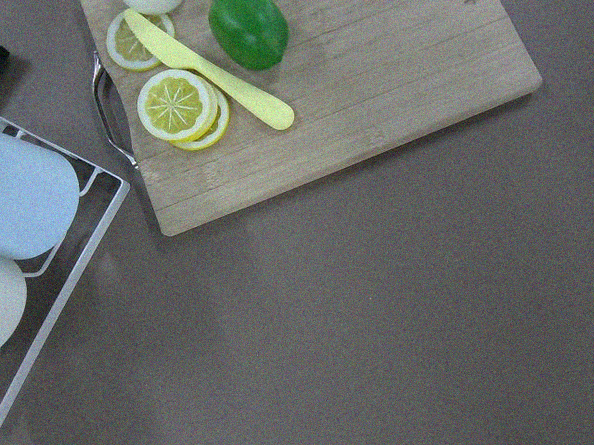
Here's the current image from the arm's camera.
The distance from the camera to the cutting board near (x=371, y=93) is 35.0cm.
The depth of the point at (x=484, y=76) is 34.8cm.
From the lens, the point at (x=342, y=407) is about 33.0cm away.
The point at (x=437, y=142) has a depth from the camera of 35.7cm.
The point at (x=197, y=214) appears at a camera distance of 34.3cm.
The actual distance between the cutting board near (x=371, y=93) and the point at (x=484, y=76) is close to 9.2cm.
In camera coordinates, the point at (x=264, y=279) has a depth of 34.7cm.
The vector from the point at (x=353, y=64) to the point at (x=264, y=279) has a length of 19.0cm.
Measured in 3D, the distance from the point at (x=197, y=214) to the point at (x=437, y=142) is 20.5cm.
